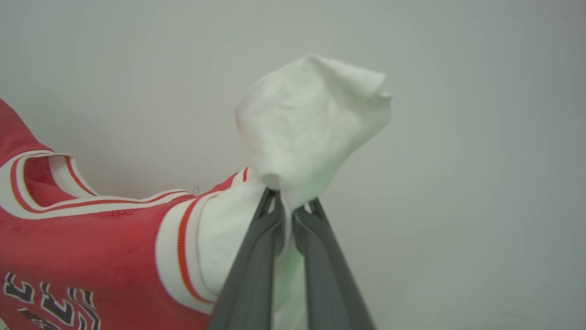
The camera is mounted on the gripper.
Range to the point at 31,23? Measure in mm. It's about 294 millimeters away.
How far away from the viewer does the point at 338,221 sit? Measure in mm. Roughly 336 millimeters from the viewpoint.
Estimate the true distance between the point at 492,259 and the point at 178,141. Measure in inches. Best guess: 18.2 inches.
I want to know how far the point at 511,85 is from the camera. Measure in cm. That's 28.7 centimeters.
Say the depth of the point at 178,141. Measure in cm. 31.8 centimeters from the camera.
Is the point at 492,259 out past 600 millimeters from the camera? no
